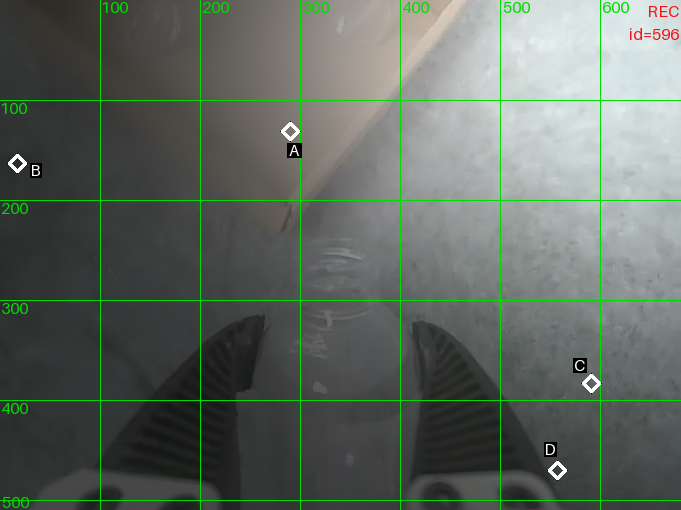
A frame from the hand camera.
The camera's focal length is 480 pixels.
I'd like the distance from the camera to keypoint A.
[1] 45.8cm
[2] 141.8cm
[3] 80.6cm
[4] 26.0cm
[4] 26.0cm

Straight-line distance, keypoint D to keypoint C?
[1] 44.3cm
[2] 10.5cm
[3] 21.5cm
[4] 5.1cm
[4] 5.1cm

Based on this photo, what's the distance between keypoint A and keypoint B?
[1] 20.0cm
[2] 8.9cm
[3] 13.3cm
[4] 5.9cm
[3] 13.3cm

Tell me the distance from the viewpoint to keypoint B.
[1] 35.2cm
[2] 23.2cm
[2] 23.2cm

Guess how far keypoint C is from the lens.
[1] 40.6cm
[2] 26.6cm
[2] 26.6cm

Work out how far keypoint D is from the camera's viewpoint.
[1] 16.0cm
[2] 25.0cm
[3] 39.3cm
[2] 25.0cm

